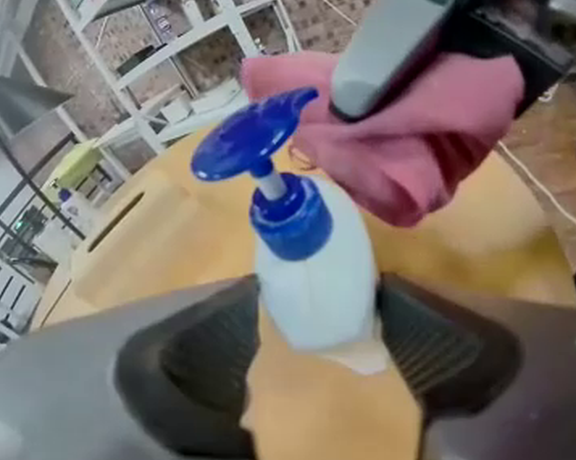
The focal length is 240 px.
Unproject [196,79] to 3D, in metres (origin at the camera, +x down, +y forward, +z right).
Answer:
(-1.075, 1.531, -0.721)

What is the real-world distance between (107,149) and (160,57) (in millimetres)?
1288

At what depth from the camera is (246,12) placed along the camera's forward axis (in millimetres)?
822

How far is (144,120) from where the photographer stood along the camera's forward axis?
4.156ft

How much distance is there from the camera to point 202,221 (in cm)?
38.8

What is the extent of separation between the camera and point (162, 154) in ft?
2.313

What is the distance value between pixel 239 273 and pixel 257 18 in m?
1.488

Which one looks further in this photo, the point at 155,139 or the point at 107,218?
the point at 155,139

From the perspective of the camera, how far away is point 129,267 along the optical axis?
33.7 cm

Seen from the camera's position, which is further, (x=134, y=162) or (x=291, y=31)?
(x=134, y=162)

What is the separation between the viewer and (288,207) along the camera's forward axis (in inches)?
3.37

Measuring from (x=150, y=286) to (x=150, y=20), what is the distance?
73.20 inches

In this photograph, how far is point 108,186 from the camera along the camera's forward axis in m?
2.687

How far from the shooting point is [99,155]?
1.866 meters

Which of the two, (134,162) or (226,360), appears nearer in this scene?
(226,360)

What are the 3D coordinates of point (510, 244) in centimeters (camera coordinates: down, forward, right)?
(2.6, 17.2, 19.4)

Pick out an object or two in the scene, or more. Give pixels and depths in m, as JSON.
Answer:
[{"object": "soap dispenser", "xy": [317, 270], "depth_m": 0.100}]

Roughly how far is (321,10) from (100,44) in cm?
190.0
